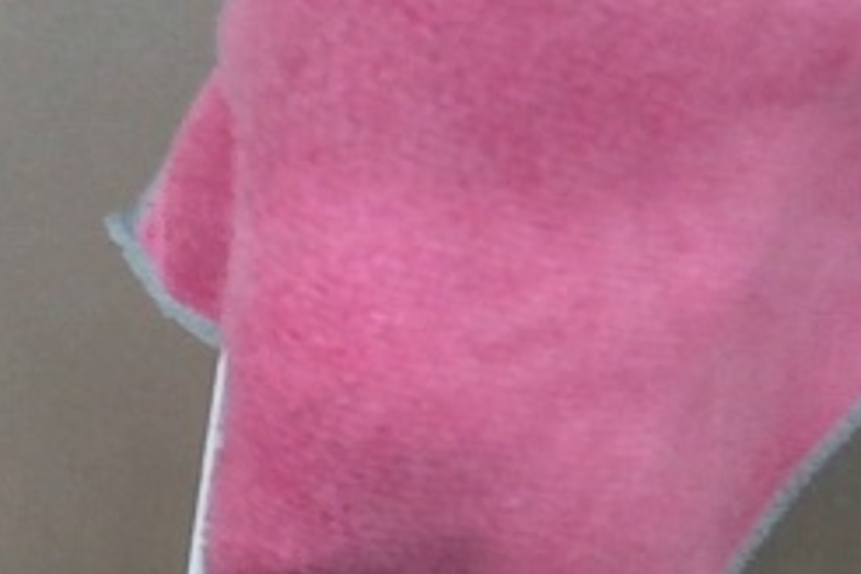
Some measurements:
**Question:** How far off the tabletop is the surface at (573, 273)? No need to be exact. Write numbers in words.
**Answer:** Thirteen centimetres

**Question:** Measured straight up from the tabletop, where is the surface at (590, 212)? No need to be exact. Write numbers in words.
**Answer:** Thirteen centimetres

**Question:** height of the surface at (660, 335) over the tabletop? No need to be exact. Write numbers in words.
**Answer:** Twelve centimetres

